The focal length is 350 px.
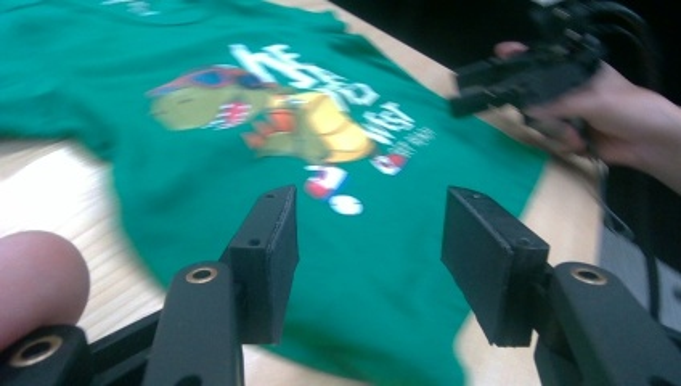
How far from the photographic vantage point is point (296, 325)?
16.5 cm

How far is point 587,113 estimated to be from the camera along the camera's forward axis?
12.83 inches

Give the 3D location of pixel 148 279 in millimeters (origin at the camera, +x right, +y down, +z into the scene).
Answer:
(-89, 40, 160)

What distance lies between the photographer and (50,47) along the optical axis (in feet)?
0.844

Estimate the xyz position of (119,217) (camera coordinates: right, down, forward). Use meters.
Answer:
(-0.113, 0.013, 0.177)

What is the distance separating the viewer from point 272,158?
0.800 feet

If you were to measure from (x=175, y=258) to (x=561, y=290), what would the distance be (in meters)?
0.164

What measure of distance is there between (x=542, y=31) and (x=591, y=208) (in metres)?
0.174

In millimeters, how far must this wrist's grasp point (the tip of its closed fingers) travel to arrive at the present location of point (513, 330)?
52

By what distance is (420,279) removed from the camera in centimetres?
20.8

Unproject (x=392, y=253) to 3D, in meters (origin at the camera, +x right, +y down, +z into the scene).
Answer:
(0.032, 0.037, 0.218)

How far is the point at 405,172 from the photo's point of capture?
0.284 metres

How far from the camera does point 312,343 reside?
16.2 cm

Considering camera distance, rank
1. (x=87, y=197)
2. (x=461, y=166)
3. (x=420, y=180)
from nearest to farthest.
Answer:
1. (x=87, y=197)
2. (x=420, y=180)
3. (x=461, y=166)

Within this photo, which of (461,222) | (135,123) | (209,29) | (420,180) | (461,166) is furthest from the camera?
(209,29)

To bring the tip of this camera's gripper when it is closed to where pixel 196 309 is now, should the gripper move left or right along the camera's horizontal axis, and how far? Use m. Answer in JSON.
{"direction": "left", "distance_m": 0.034}

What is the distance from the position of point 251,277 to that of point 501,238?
5.4 cm

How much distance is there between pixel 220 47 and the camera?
334mm

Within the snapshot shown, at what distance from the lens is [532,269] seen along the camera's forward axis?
0.071m

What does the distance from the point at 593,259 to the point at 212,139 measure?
306 millimetres

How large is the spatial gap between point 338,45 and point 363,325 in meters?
0.344

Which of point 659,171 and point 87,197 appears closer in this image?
point 87,197

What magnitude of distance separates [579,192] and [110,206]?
397 mm

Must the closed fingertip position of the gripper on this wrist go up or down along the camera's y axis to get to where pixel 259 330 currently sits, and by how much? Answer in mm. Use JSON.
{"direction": "down", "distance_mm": 23}

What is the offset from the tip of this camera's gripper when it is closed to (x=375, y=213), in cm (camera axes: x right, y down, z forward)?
(1.4, 0.6, 12.6)

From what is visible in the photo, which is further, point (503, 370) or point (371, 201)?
point (371, 201)
